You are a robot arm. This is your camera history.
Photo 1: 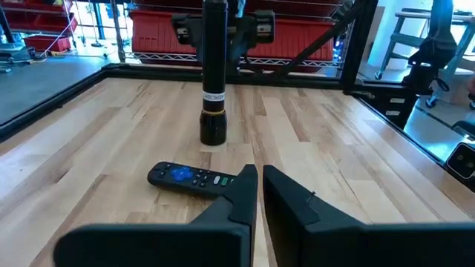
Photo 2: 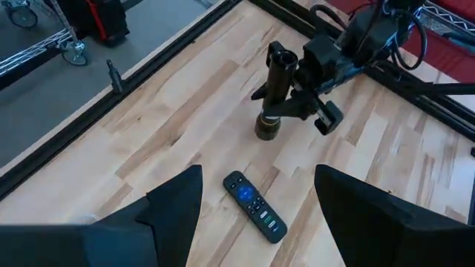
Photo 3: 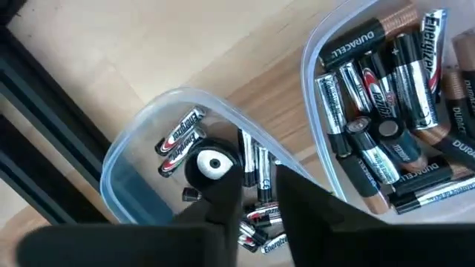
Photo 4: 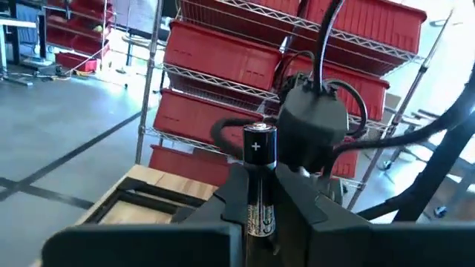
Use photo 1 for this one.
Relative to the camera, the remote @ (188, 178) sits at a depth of 327mm.
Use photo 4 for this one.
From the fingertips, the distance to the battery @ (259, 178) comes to 10mm.
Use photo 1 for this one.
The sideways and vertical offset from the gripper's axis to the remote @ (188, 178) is 79mm left and 111mm down.
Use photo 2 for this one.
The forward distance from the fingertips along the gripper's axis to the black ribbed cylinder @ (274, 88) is 280mm.
